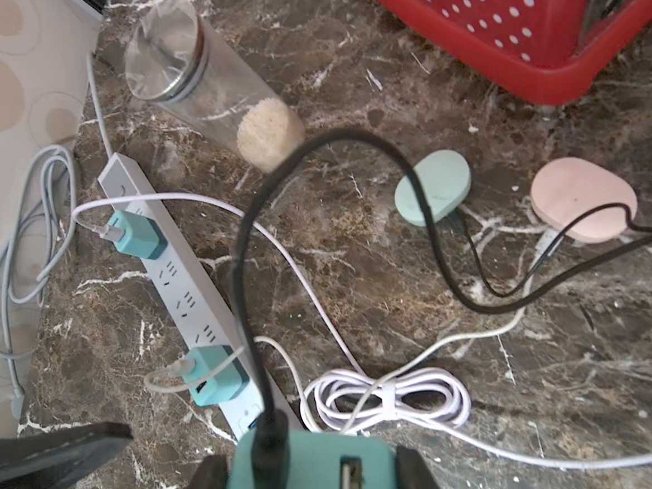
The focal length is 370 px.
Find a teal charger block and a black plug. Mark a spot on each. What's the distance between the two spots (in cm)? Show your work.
Teal charger block: at (142, 241), depth: about 37.4 cm
Black plug: at (269, 458), depth: about 7.8 cm
Offset across the image: about 16.8 cm
Depth offset = 37.4 - 7.8 = 29.6 cm
Total distance = sqrt(offset across the image^2 + depth offset^2) = sqrt(16.8^2 + 29.6^2) = 34.0 cm
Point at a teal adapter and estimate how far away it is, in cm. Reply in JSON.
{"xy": [220, 388], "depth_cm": 29.6}
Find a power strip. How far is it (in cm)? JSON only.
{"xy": [198, 309], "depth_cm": 36.8}
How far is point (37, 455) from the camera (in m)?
0.139
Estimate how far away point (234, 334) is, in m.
0.361
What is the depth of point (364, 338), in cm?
31.8
